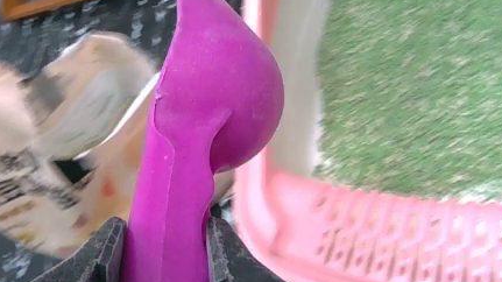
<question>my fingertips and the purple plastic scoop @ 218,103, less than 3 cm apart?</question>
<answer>No.</answer>
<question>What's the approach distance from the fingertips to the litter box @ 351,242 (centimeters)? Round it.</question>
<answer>8 cm.</answer>
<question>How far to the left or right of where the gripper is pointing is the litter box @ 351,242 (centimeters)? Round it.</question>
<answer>Right 11 cm.</answer>
